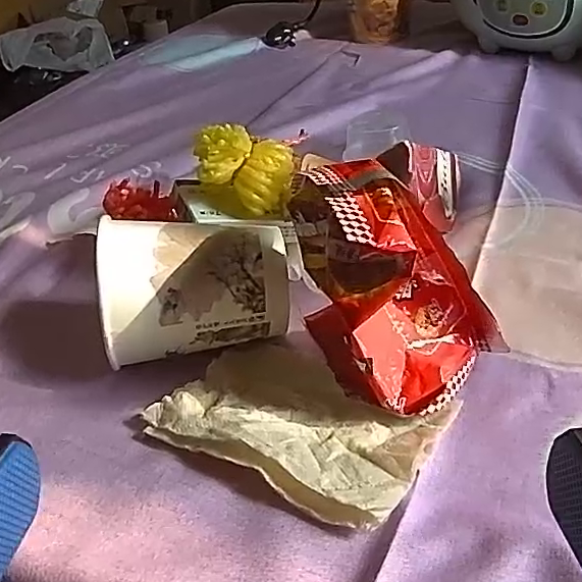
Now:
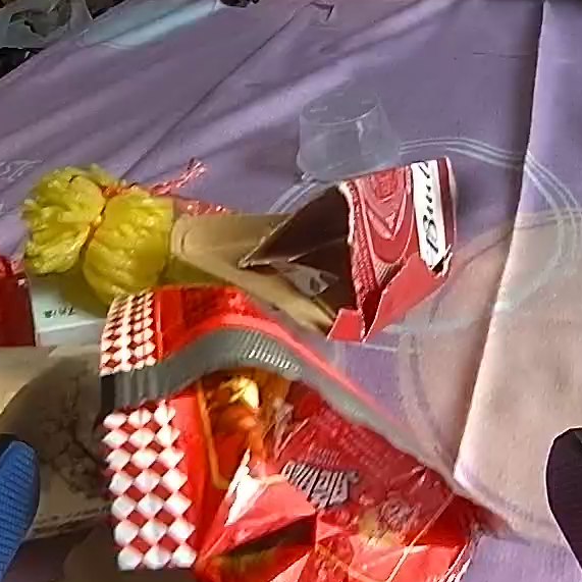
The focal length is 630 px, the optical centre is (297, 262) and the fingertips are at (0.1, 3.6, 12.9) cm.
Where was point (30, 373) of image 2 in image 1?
[210, 231]
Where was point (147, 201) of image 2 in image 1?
[279, 146]
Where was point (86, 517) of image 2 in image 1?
[235, 326]
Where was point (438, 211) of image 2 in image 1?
[450, 187]
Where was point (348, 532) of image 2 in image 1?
[408, 320]
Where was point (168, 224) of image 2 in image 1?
[294, 161]
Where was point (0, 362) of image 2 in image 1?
[186, 226]
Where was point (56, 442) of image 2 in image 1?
[229, 268]
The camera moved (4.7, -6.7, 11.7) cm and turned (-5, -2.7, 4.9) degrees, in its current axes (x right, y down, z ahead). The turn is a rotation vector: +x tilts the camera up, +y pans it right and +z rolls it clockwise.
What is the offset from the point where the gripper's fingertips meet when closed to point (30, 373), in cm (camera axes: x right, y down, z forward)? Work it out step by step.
Match in image 1: (210, 231)
Lens distortion: too large to triangulate
Depth by eye ≈ 16.3 cm
Right of the camera ≈ -7.5 cm
Down from the camera ≈ 3.1 cm
Offset = (right, down, depth) - fingertips = (-7.5, 3.1, 16.3) - (0.1, 3.6, 12.9) = (-7.6, -0.5, 3.4) cm
Between the fingers? no
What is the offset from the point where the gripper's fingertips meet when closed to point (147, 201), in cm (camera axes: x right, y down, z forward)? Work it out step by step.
Match in image 1: (279, 146)
Lens distortion: small
Without the rotation = (279, 146) rotated by (5, 2.7, -4.9) degrees = (296, 89)
Disparity in x = 296 - 147 = 149 px
Pixels from centre = 296 - 297 = -1 px
Depth = (focal length * move right - pixels from centre * move ahead) / disparity = (630 * 4.7 - (-1) * 11.7) / 149 = (2961 - (-11.7)) / 149 = 2972.7 / 149 = 20.0 cm
Right of the camera = (x - centre x) * depth / focal length = (147 - 297) * 20.0 / 630 = -4.8 cm
Down from the camera = (y - centre y) * depth / focal length = (201 - 262) * 20.0 / 630 = -1.9 cm
Offset = (right, down, depth) - fingertips = (-4.8, -1.9, 20.0) - (0.1, 3.6, 12.9) = (-4.9, -5.5, 7.1) cm
Between the fingers? no
